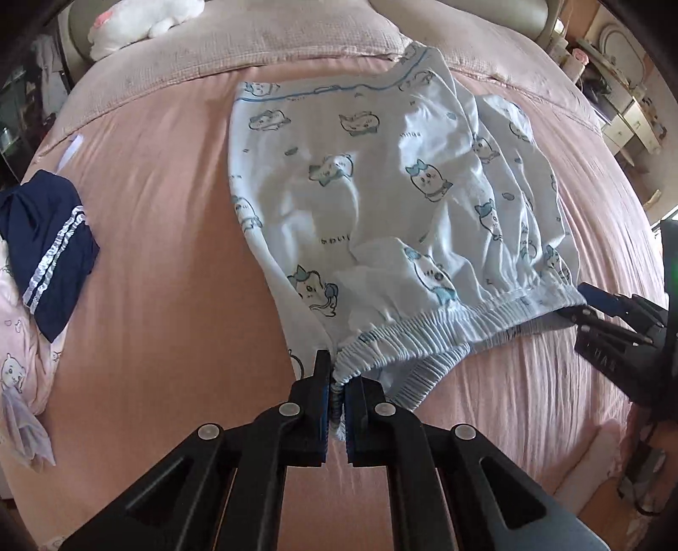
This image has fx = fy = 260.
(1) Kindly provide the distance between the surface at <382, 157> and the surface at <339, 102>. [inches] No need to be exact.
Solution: Roughly 4 in.
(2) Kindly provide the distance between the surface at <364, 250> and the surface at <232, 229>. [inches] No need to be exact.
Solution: Roughly 4 in.
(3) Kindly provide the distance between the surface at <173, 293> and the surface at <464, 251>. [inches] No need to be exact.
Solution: Roughly 7 in.
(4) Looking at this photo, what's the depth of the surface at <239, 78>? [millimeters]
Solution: 231 mm.
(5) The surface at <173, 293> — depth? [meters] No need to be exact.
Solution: 0.15 m or so.
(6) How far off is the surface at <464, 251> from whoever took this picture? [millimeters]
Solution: Looks like 136 mm.
